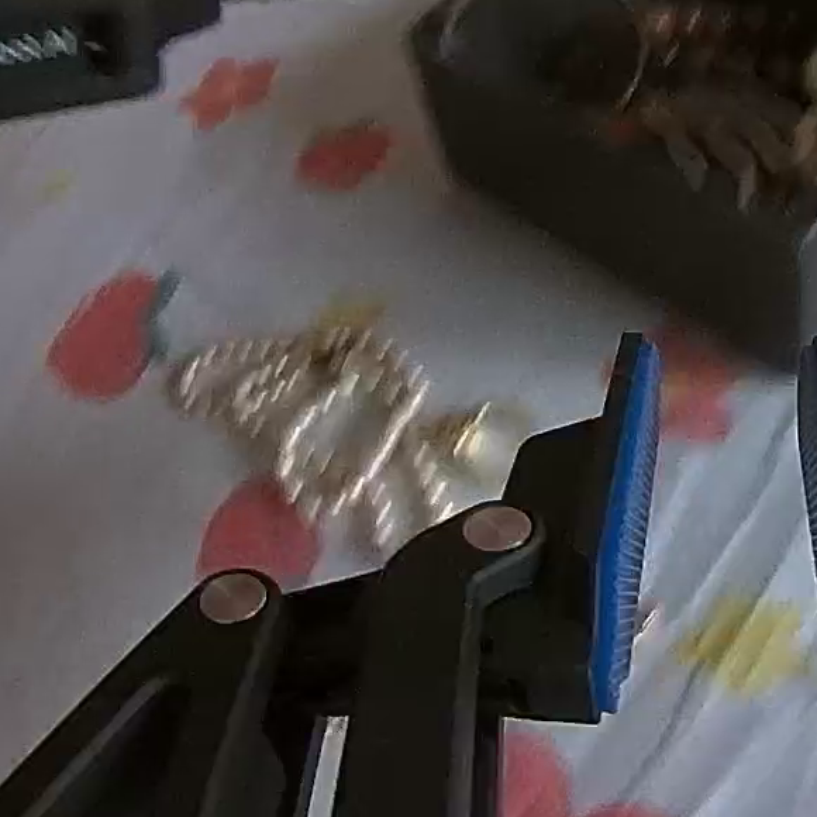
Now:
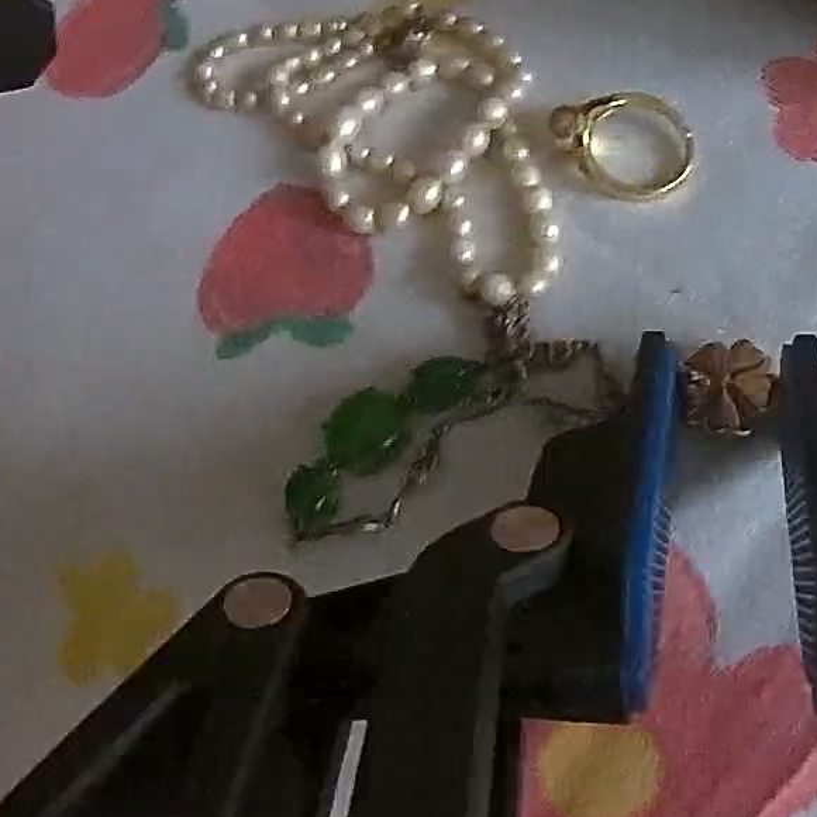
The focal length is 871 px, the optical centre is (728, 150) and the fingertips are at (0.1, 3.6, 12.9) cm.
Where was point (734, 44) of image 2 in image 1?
[579, 347]
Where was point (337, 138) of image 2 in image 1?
[286, 447]
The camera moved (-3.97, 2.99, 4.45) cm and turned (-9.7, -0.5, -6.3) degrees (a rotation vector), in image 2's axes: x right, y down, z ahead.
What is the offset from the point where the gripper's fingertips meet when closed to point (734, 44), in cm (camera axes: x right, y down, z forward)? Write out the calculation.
Match in image 1: (579, 347)
Lens distortion: small
With the camera's turn undone = (579, 347) rotated by (9.7, 0.5, 6.3) degrees = (578, 180)
Parallax in x = 578 - 734 = -156 px
Pixels from centre = 578 - 728 = -150 px
Depth = (focal length * move right - pixels from centre * move ahead) / parallax = (871 * (-3.97) - (-150) * 4.45) / (-156) = (-3457.87 - (-667.5)) / (-156) = -2790.37 / (-156) = 17.9 cm
Right of the camera = (x - centre x) * depth / focal length = (734 - 728) * 17.9 / 871 = 0.1 cm
Down from the camera = (y - centre y) * depth / focal length = (44 - 150) * 17.9 / 871 = -2.2 cm
From the fingertips = (right, down, depth) - fingertips = (0.1, -2.2, 17.9) - (0.1, 3.6, 12.9) = (0.0, -5.8, 5.0) cm
If I closed now, would that point be between the fingertips? no
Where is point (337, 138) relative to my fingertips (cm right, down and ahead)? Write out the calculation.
Match in image 1: (286, 447)
Lens distortion: too large to triangulate
Estimated depth ≈ 15.0 cm
Right of the camera ≈ -7.3 cm
Down from the camera ≈ -0.2 cm
From the fingertips = (right, down, depth) - fingertips = (-7.3, -0.2, 15.0) - (0.1, 3.6, 12.9) = (-7.4, -3.8, 2.1) cm
If I closed now, would that point be between the fingertips? no
